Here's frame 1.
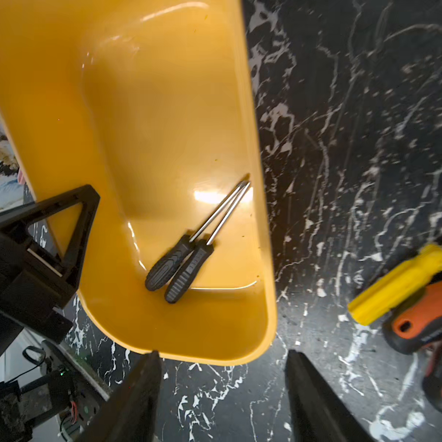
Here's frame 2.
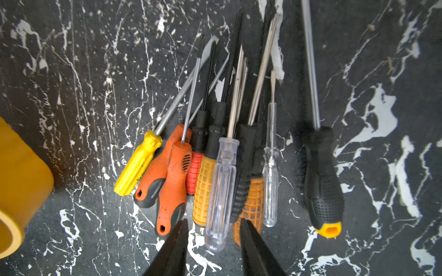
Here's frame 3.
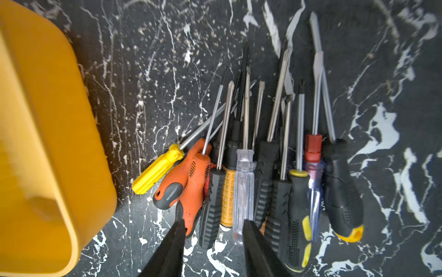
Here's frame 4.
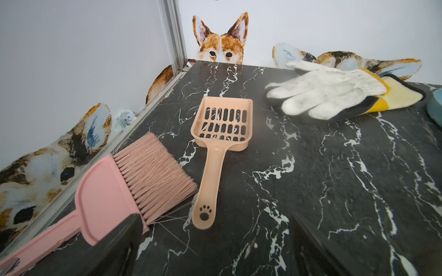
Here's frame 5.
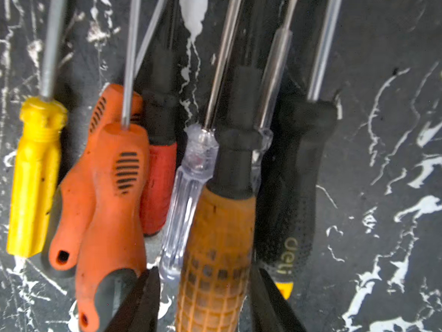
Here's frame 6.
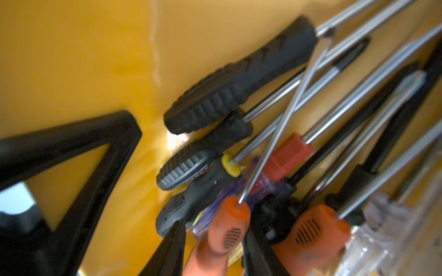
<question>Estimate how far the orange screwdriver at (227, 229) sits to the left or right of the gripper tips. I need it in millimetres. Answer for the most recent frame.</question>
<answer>right: 6 millimetres</answer>
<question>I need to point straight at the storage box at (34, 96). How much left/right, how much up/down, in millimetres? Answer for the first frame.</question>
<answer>left: 137 millimetres; up: 86 millimetres</answer>
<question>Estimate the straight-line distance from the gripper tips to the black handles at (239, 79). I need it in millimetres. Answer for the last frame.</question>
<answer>roughly 81 millimetres</answer>
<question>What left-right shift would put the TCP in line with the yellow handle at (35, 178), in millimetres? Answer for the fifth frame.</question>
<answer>left: 70 millimetres</answer>
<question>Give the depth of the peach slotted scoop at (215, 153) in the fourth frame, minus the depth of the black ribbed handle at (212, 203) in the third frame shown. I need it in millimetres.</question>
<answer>53 millimetres</answer>
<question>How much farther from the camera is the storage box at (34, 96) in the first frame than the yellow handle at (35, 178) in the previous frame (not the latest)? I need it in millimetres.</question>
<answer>72 millimetres</answer>
